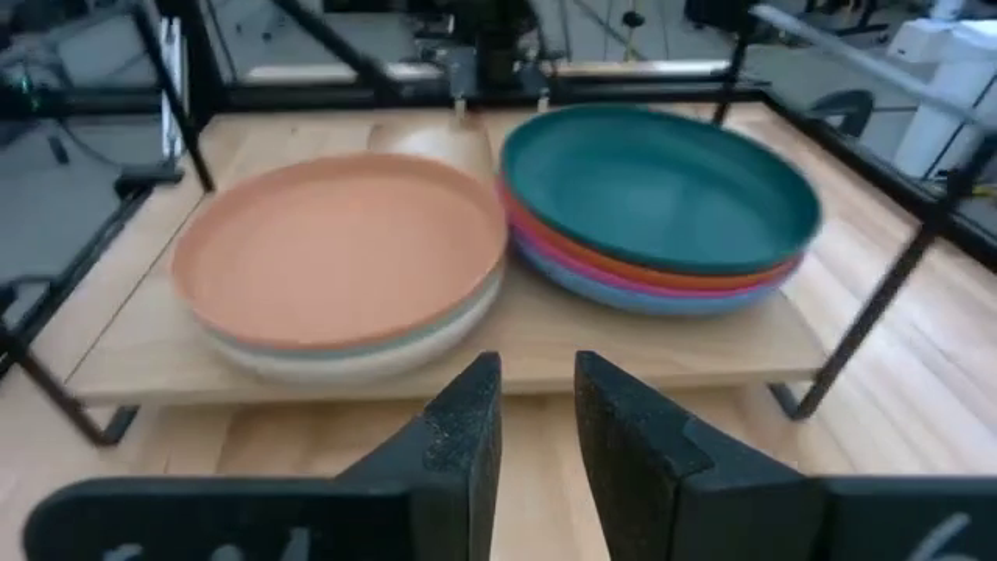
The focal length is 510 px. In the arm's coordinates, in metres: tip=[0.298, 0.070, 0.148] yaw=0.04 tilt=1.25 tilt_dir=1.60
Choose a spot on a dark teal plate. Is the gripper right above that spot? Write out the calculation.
Dark teal plate: pixel (661, 181)
Where the gripper would land: below the image
Gap right in the image ≈ 0.111 m
Gap up in the image ≈ 0.262 m
Image right, in the arm's axes = (cos(yaw), sin(yaw)) = (cos(0.04), sin(0.04)) = (0.999, 0.040)
Image up, in the arm's axes = (-sin(yaw), cos(yaw)) = (-0.040, 0.999)
Move = gap right × image right + gap up × image up = 0.111 × (0.999, 0.040) + 0.262 × (-0.040, 0.999) = (0.100, 0.266) m
Target = tip + move = (0.298, 0.070) + (0.100, 0.266) = (0.398, 0.336) m
Distance to move = √(0.100² + 0.266²) = 0.284 m
Lined up (within 0.02 m)? 0.284 ≥ 0.02, so no
